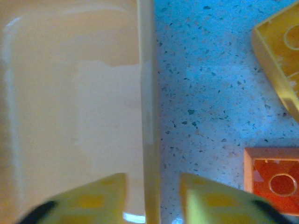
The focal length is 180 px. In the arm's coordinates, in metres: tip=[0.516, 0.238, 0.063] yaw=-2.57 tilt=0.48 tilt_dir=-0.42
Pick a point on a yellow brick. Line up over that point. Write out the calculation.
Yellow brick: at (280, 61)
Spot straight below the gripper: (169, 156)
Gap right in the image ≈ 0.063 m
Gap up in the image ≈ 0.061 m
Image right, in the arm's axes = (cos(yaw), sin(yaw)) = (cos(-2.57), sin(-2.57)) = (-0.841, -0.541)
Image up, in the arm's axes = (-sin(yaw), cos(yaw)) = (0.541, -0.841)
Move = gap right × image right + gap up × image up = 0.063 × (-0.841, -0.541) + 0.061 × (0.541, -0.841) = (-0.020, -0.085) m
New position = tip + move = (0.516, 0.238) + (-0.020, -0.085) = (0.496, 0.153) m
Length of the move = √((-0.020)² + (-0.085)²) = 0.087 m
Already lined up (within 0.02 m)? 0.087 ≥ 0.02, so no
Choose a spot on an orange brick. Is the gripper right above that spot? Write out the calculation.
Orange brick: at (275, 177)
Spot straight below the gripper: (169, 156)
Gap right in the image ≈ 0.063 m
Gap up in the image ≈ -0.002 m
Image right, in the arm's axes = (cos(yaw), sin(yaw)) = (cos(-2.57), sin(-2.57)) = (-0.841, -0.541)
Image up, in the arm's axes = (-sin(yaw), cos(yaw)) = (0.541, -0.841)
Move = gap right × image right + gap up × image up = 0.063 × (-0.841, -0.541) + (-0.002) × (0.541, -0.841) = (-0.054, -0.032) m
New position = tip + move = (0.516, 0.238) + (-0.054, -0.032) = (0.462, 0.206) m
Length of the move = √((-0.054)² + (-0.032)²) = 0.063 m
Lined up (within 0.02 m)? 0.063 ≥ 0.02, so no
